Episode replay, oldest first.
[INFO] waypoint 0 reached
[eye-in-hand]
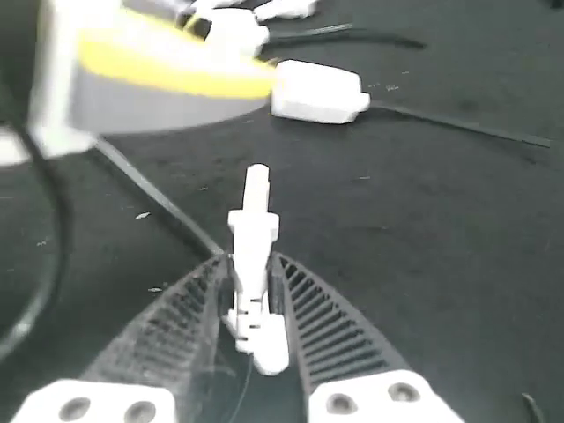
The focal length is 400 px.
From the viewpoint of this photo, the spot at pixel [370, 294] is 20.8 centimetres away.
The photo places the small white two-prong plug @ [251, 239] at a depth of 11.0 centimetres.
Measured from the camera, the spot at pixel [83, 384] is 6.9 centimetres away.
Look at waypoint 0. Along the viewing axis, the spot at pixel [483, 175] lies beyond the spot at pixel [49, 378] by 8.0 centimetres.
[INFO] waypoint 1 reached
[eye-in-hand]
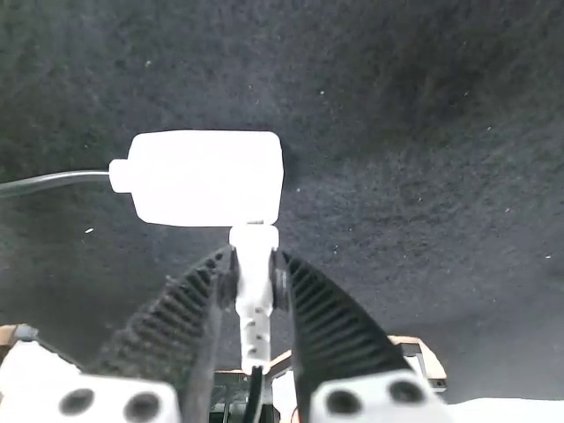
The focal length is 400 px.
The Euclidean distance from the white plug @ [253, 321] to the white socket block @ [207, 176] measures 4.8 centimetres.
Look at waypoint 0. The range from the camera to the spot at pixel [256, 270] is 11.3 centimetres.
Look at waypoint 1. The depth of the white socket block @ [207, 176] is 12.9 centimetres.
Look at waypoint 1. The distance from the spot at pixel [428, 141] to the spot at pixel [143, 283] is 14.3 centimetres.
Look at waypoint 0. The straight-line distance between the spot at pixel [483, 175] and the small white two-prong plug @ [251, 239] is 19.7 centimetres.
